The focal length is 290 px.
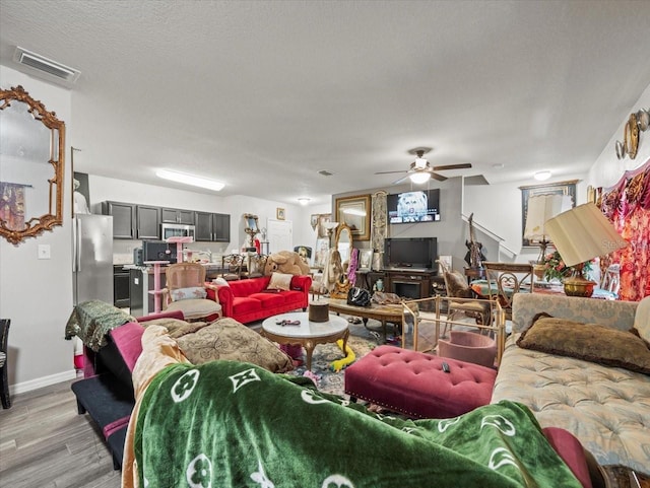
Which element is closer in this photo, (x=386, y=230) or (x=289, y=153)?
(x=289, y=153)

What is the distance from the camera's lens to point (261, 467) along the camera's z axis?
50 centimetres

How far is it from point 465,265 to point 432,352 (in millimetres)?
2940

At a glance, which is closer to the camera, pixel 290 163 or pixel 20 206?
pixel 20 206

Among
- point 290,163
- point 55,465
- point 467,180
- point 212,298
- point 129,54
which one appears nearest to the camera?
point 55,465

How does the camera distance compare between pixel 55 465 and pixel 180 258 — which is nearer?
pixel 55 465

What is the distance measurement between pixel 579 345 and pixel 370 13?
7.71 feet

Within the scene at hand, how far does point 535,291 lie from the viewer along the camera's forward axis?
3.17 m

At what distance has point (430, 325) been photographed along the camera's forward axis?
439cm

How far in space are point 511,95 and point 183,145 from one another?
3739mm

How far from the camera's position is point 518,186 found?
19.1 feet

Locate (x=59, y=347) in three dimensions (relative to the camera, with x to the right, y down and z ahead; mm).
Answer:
(-2275, 887, 2453)

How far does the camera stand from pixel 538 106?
8.71 ft

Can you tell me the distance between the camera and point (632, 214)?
252 cm

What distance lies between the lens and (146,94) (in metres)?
2.54

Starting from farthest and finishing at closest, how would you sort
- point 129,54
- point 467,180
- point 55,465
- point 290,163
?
point 467,180, point 290,163, point 129,54, point 55,465

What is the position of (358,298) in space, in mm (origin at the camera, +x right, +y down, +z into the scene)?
(411, 682, 3562)

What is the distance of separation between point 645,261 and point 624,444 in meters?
1.98

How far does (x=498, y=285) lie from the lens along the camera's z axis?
341 cm

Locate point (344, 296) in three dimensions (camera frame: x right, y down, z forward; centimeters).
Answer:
(31, 82, 447)

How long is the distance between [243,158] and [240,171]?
0.80 m

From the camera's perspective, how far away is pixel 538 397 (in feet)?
4.44

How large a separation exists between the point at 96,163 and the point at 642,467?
21.0 feet
